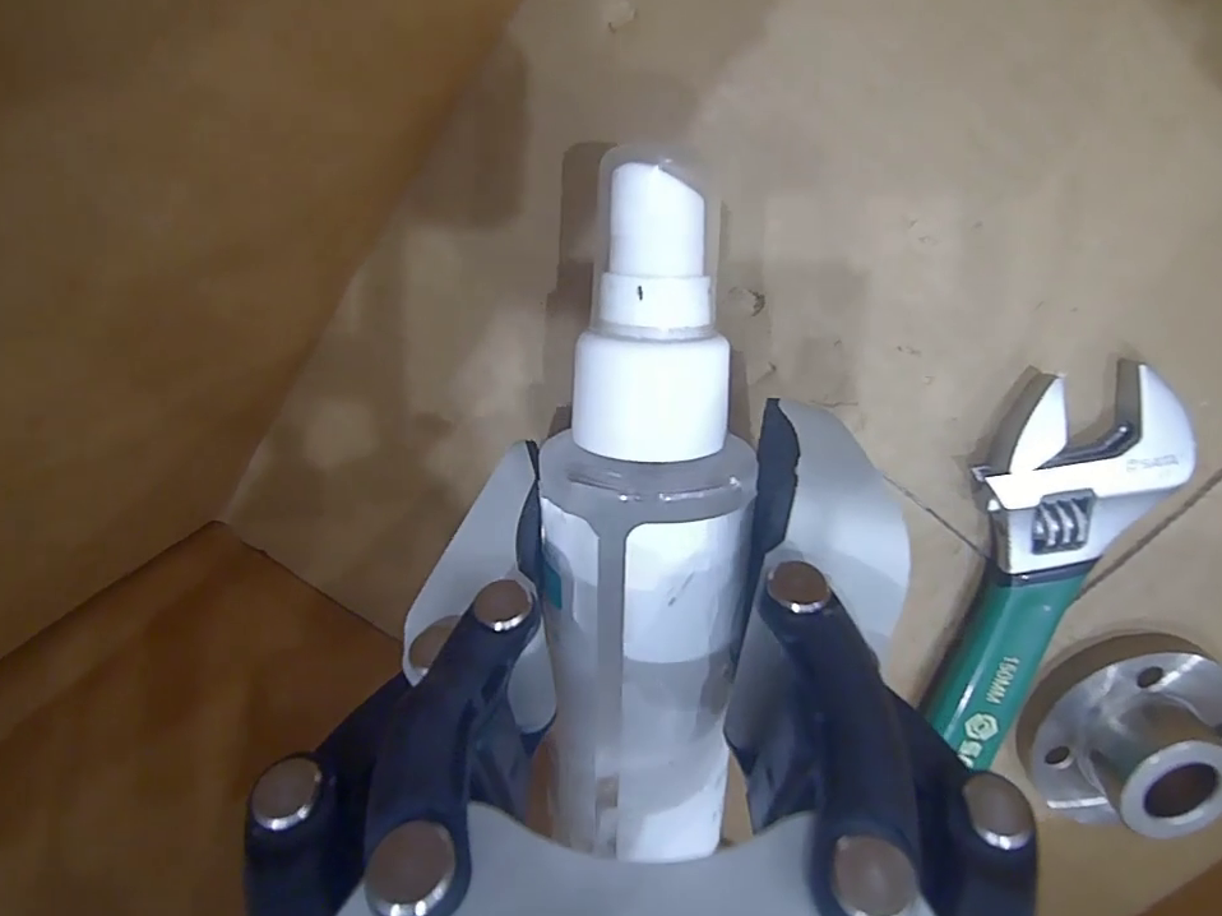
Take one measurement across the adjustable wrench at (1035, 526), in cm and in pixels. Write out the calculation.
True size ≈ 8.2 cm
Opposite edges: (938, 666), (1148, 366)
Size in the image = √((1148 − 938)² + (666 − 366)²) = 366 px
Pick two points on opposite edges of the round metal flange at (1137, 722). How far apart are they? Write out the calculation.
True size ≈ 4.6 cm
Opposite edges: (1115, 822), (1157, 633)
Size in the image = √((1157 − 1115)² + (822 − 633)²) = 194 px
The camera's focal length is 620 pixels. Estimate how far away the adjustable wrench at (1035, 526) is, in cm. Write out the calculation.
Depth = focal length × true size / size in the image = 620 × 8.2 / 366 = 13.9 cm
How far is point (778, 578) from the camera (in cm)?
8.9
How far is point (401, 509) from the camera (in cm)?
14.5
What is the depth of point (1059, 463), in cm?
12.5
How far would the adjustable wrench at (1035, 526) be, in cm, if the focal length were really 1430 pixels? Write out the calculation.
Depth = focal length × true size / size in the image = 1430 × 8.2 / 366 = 32.0 cm
